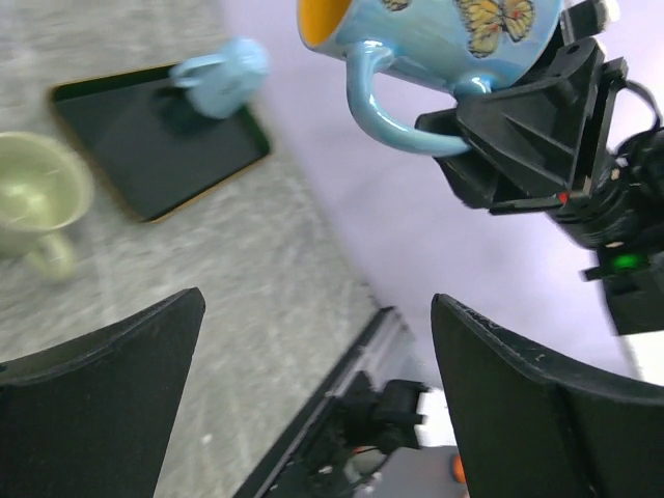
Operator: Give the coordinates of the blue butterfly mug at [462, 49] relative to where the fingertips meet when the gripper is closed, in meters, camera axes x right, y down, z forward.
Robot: (0.069, -0.115, 0.045)
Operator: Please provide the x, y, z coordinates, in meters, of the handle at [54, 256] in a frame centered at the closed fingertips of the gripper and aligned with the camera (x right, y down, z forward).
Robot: (-0.231, -0.013, 0.195)
